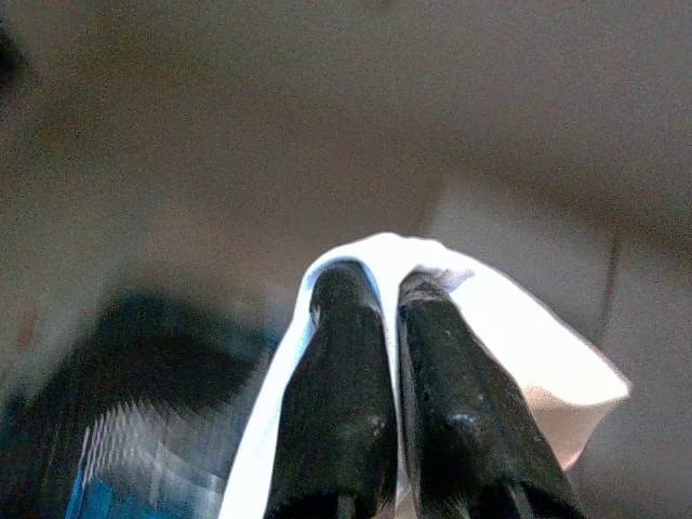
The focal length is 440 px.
Q: Please report the distance between the lens and the spot at pixel (x=457, y=288).
A: about 11.2 centimetres
Q: What's the camera depth reading for the spot at pixel (x=461, y=401)?
A: about 5.8 centimetres
Q: Distance of the spot at pixel (x=337, y=338) from the lens?
A: about 6.7 centimetres
Q: Checking: how far is the spot at pixel (x=338, y=330) from my camera right now?
A: about 6.8 centimetres
Q: what is distance of the spot at pixel (x=277, y=456) to the camera
A: about 5.9 centimetres
Q: how far away is the spot at pixel (x=353, y=342) from the camera in this shot
A: about 6.6 centimetres
